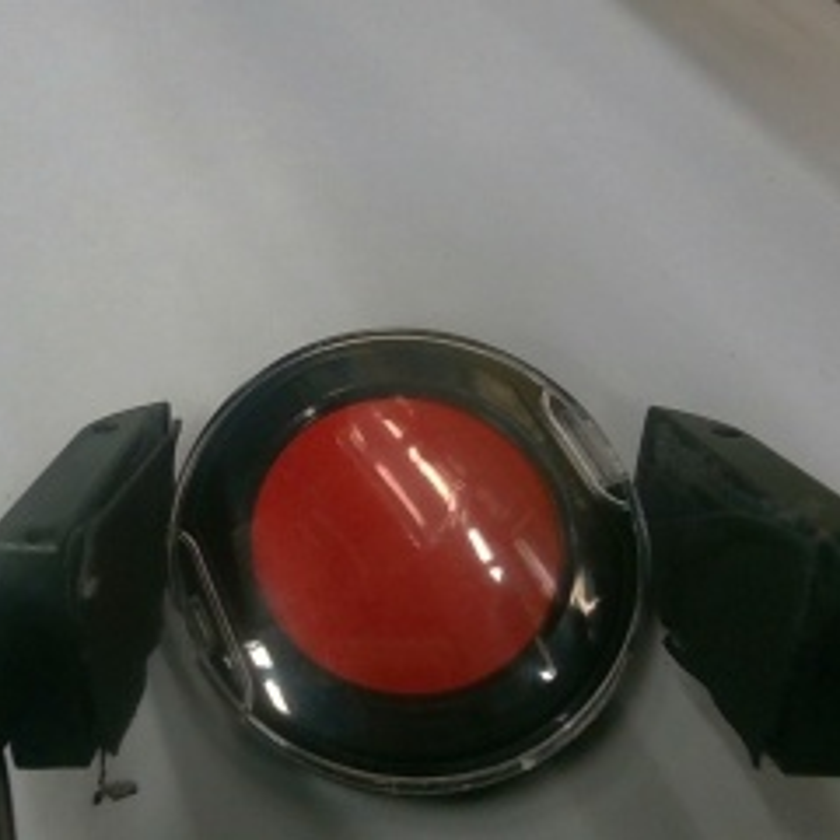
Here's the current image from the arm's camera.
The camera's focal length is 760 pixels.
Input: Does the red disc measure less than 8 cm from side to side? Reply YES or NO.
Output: YES
